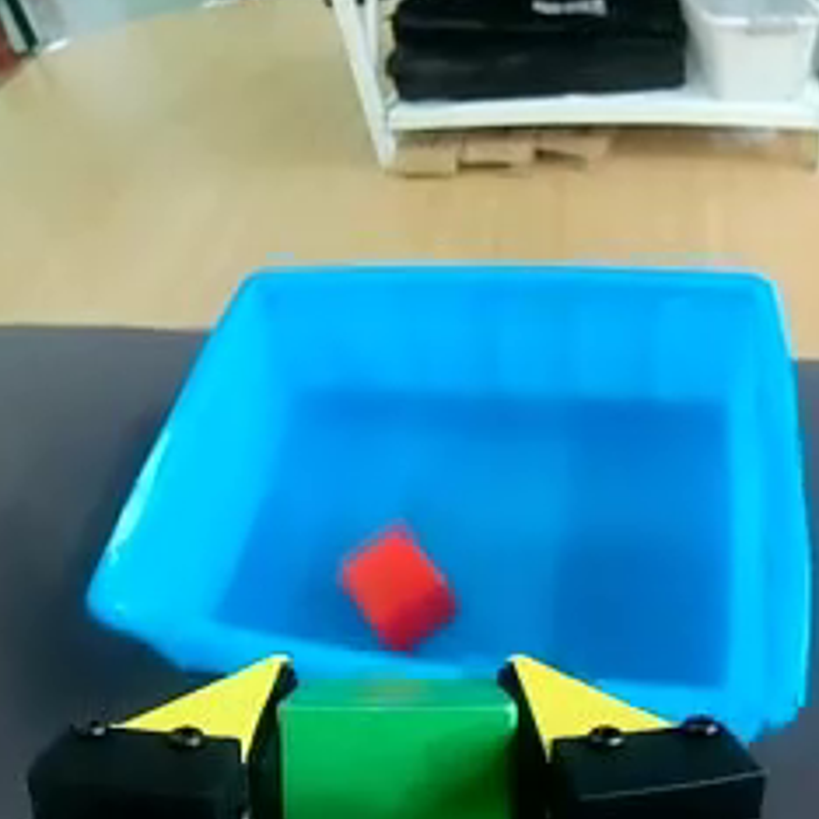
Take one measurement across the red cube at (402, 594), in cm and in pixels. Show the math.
Physical span ≈ 4.2 cm
Opposite edges: (366, 543), (430, 635)
Apparent span = √((430 − 366)² + (635 − 543)²) = 112 px
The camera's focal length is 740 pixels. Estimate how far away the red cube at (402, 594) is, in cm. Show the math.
Distance from the camera = focal length × physical span / apparent span = 740 × 4.2 / 112 = 27.8 cm
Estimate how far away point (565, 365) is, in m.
0.316
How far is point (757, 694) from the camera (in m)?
0.171
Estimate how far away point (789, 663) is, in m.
0.172
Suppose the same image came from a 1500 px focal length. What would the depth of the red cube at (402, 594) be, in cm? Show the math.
Distance from the camera = focal length × physical span / apparent span = 1500 × 4.2 / 112 = 56.2 cm
